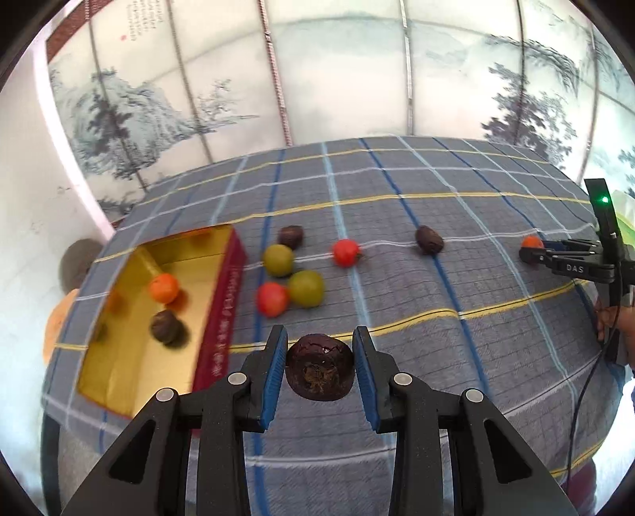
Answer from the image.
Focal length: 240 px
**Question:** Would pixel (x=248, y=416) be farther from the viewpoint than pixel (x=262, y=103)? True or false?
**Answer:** false

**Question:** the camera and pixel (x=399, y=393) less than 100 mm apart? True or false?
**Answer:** true

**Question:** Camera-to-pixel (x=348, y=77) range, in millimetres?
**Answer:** Roughly 681 mm.

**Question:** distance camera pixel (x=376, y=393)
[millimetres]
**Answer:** 71 mm, roughly.

